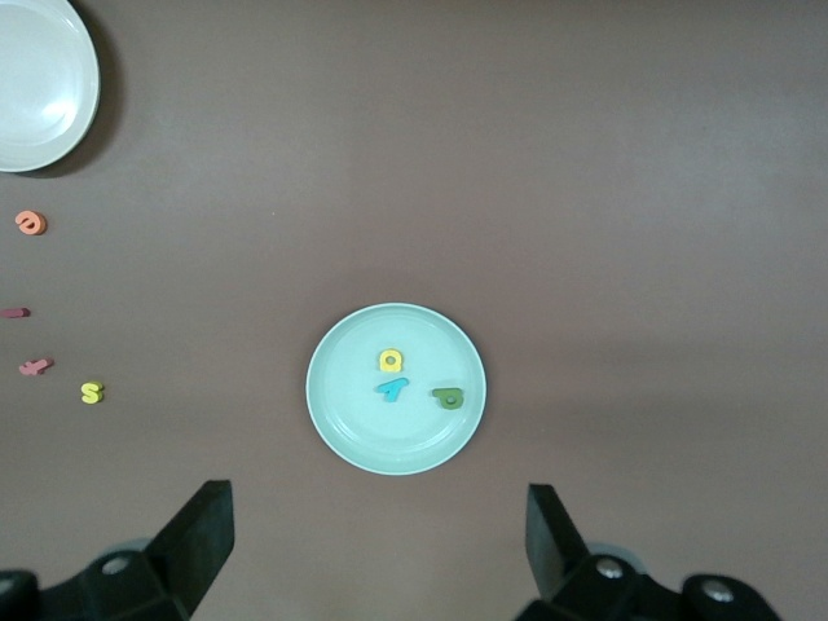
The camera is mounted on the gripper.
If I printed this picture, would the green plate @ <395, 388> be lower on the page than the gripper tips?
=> no
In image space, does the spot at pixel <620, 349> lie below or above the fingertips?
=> above
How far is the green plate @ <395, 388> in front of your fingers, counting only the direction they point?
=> 400 millimetres
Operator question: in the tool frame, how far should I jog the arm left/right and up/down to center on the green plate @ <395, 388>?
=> 10 millimetres to the left and 74 millimetres down
